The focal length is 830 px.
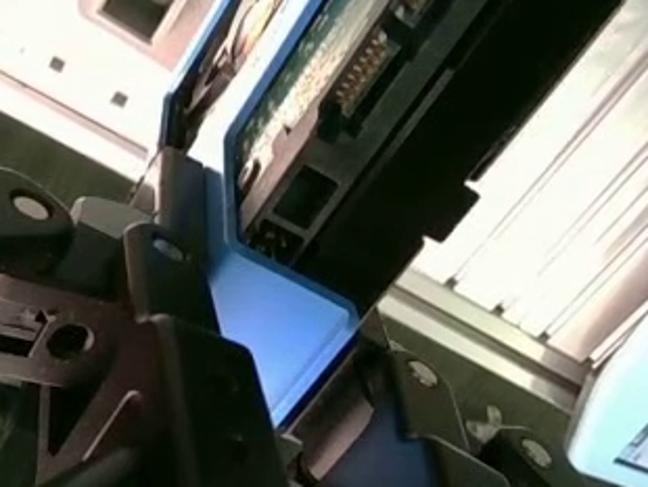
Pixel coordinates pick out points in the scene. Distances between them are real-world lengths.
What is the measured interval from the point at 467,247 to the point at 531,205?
4.5cm

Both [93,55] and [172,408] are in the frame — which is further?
[93,55]

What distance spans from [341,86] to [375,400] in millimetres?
47

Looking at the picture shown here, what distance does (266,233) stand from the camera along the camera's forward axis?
0.430 feet

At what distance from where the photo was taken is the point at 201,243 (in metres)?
0.13

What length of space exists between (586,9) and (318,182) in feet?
0.14

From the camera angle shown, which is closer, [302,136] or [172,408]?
[172,408]

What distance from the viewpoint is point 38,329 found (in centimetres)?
10.6

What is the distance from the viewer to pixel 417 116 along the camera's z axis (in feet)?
0.39

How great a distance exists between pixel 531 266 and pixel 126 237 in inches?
18.12

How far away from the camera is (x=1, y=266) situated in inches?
3.89

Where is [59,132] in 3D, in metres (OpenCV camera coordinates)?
(-0.152, -0.065, 0.466)

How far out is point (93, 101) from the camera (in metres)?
0.46

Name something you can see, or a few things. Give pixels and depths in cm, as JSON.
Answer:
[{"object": "disk", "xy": [396, 5], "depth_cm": 11.7}]

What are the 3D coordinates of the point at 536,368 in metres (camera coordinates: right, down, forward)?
(0.141, 0.086, 0.586)

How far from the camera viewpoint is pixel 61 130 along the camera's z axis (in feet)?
1.53

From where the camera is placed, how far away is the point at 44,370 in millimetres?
109

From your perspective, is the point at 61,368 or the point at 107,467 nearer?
the point at 107,467
